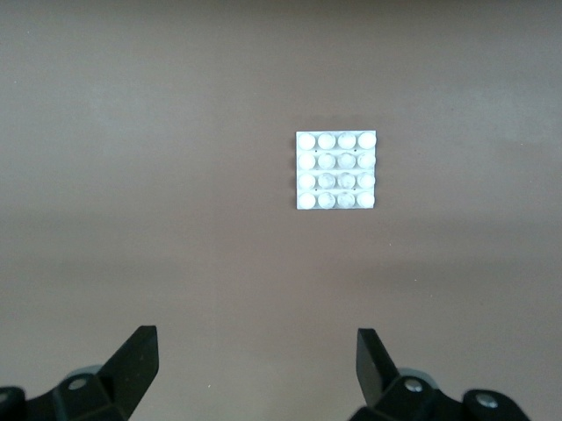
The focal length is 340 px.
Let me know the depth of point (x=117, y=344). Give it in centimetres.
62.6 cm or so.
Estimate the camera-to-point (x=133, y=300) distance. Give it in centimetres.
It's about 60.9 cm away.
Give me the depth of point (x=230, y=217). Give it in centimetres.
That's 57.9 cm.
